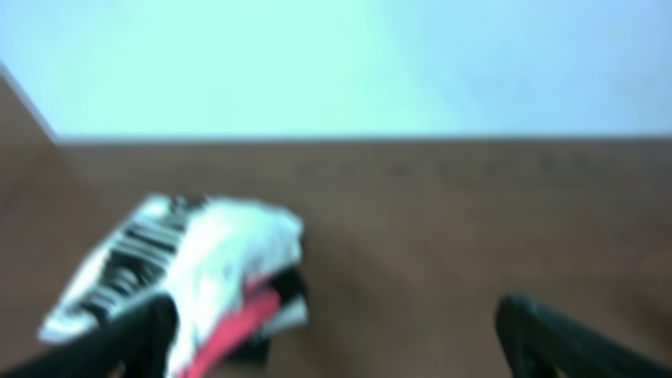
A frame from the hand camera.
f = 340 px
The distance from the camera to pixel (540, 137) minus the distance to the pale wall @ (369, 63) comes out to 6 in.
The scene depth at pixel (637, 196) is 27 in.
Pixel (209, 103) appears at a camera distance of 27 in.
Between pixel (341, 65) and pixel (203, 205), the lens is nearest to pixel (203, 205).
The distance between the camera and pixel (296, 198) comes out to 25 in.
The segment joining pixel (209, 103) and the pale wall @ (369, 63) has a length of 13 in.
